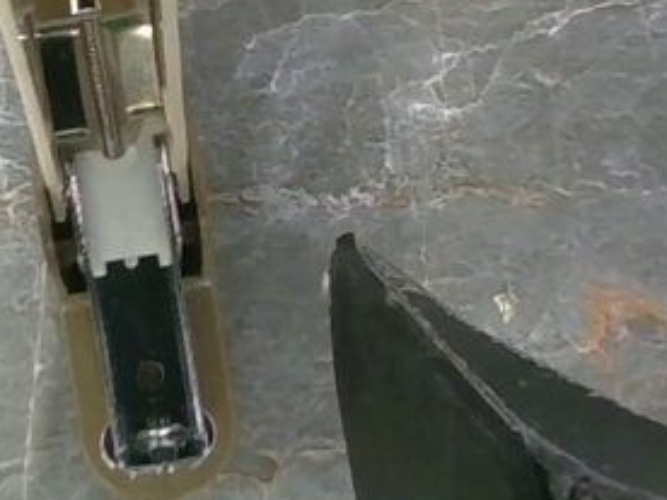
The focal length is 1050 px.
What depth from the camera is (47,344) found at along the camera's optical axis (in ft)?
0.600

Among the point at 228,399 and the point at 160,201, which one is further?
the point at 228,399

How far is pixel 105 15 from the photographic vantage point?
0.139 meters

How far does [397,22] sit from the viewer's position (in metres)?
0.192

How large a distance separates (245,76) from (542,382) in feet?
0.334

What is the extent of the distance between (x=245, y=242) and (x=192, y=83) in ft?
0.099

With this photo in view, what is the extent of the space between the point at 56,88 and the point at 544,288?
0.099m

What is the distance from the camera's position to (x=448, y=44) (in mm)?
194

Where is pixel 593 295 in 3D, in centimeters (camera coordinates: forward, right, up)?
(20.1, 4.6, -0.8)

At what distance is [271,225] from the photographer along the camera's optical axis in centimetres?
19.0

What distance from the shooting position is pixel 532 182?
198 mm

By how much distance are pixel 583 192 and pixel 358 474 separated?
3.36 inches

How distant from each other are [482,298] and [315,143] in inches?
1.62

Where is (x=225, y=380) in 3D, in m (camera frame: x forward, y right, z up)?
(0.187, -0.019, -0.023)

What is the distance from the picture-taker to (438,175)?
0.195 meters

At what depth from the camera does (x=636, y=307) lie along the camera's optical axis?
203 mm

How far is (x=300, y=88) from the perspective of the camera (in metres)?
0.189

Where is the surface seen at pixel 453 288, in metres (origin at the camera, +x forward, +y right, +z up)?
(0.196, 0.021, -0.007)

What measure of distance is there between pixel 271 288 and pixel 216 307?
1.2 cm
